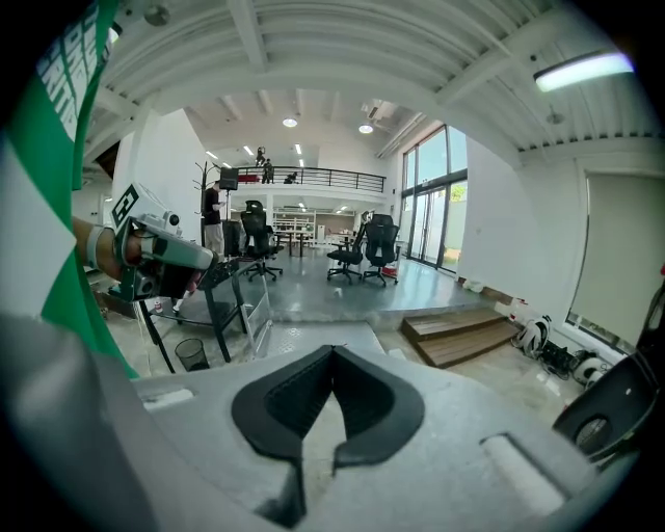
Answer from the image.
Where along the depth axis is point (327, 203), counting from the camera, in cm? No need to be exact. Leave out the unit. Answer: 716
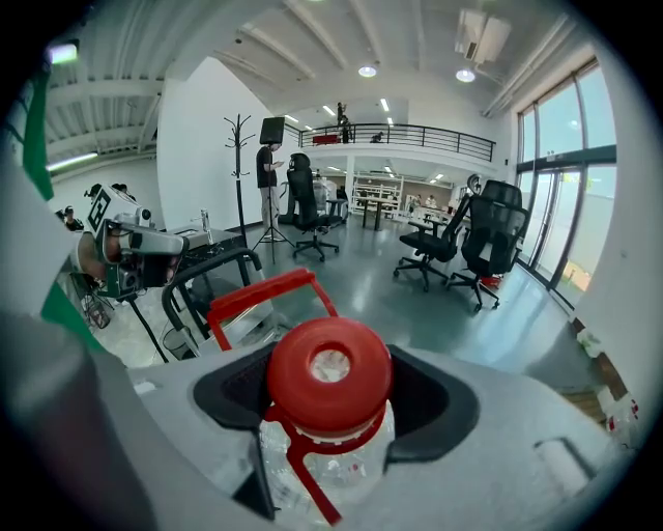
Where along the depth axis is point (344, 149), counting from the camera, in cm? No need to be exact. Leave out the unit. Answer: 511
